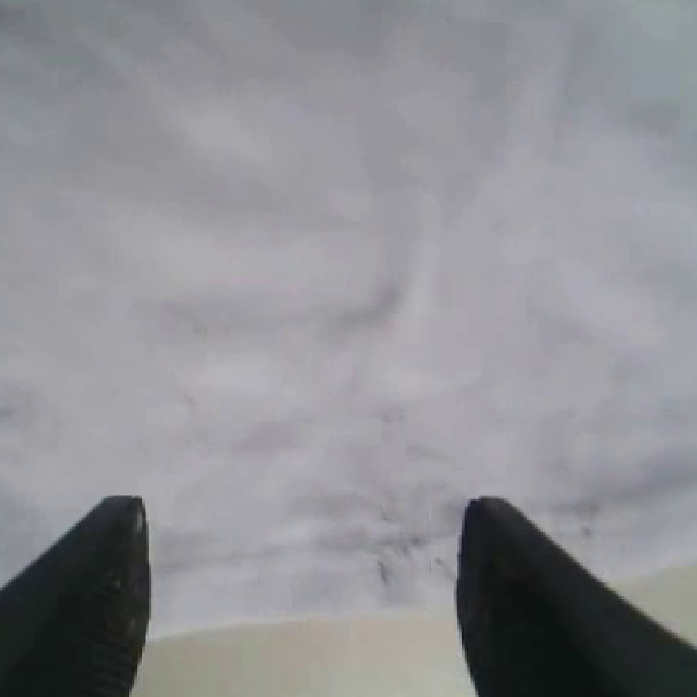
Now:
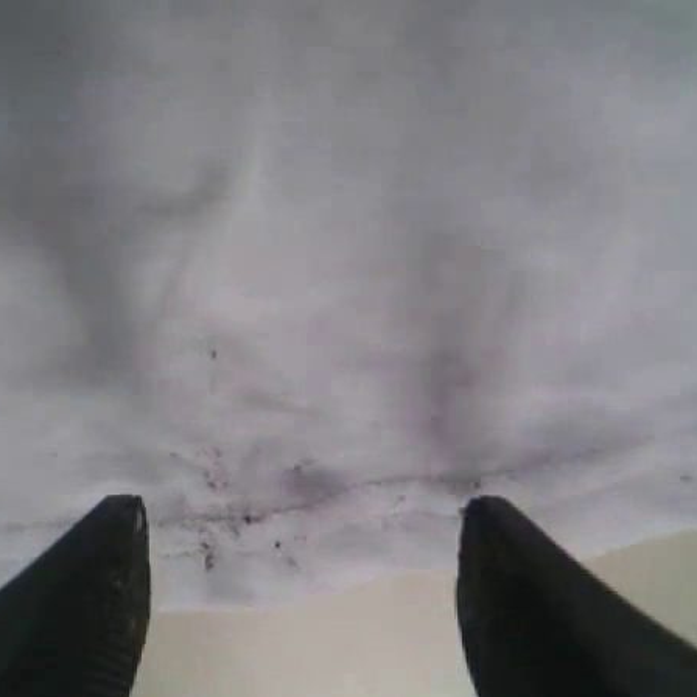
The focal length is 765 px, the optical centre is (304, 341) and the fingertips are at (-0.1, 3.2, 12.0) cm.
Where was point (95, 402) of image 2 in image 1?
[298, 459]
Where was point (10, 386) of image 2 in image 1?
[236, 451]
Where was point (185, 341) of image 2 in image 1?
[365, 412]
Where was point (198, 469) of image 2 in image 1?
[374, 506]
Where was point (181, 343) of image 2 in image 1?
[362, 413]
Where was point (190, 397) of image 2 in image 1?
[369, 453]
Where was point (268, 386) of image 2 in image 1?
[428, 441]
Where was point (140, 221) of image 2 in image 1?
[334, 328]
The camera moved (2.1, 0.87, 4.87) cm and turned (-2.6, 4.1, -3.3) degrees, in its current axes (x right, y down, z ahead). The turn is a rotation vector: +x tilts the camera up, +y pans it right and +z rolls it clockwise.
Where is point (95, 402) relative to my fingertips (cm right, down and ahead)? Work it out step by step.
Same point in image 1: (298, 459)
Lens distortion: small
Without the rotation = (298, 459) rotated by (2.6, -4.1, 3.3) degrees = (238, 422)
Parallax in x = 238 - 95 = 143 px
Pixels from centre = 238 - 304 = -66 px
Depth = (focal length * move right - pixels from centre * move ahead) / parallax = (765 * 2.1 - (-66) * 4.87) / 143 = (1606.5 - (-321.42)) / 143 = 1927.92 / 143 = 13.5 cm
Right of the camera = (x - centre x) * depth / focal length = (95 - 304) * 13.5 / 765 = -3.7 cm
Down from the camera = (y - centre y) * depth / focal length = (402 - 341) * 13.5 / 765 = 1.1 cm
From the fingertips = (right, down, depth) - fingertips = (-3.7, 1.1, 13.5) - (-0.1, 3.2, 12.0) = (-3.6, -2.1, 1.5) cm
Between the fingers? no
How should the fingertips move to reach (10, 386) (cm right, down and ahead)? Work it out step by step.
Same point in image 1: (236, 451)
Lens distortion: small
Without the rotation = (236, 451) rotated by (2.6, -4.1, 3.3) degrees = (176, 411)
Parallax in x = 176 - 10 = 166 px
Pixels from centre = 176 - 304 = -128 px
Depth = (focal length * move right - pixels from centre * move ahead) / parallax = (765 * 2.1 - (-128) * 4.87) / 166 = (1606.5 - (-623.36)) / 166 = 2229.86 / 166 = 13.4 cm
Right of the camera = (x - centre x) * depth / focal length = (10 - 304) * 13.4 / 765 = -5.1 cm
Down from the camera = (y - centre y) * depth / focal length = (386 - 341) * 13.4 / 765 = 0.8 cm
From the fingertips = (right, down, depth) - fingertips = (-5.1, 0.8, 13.4) - (-0.1, 3.2, 12.0) = (-5.0, -2.4, 1.4) cm
Between the fingers? no
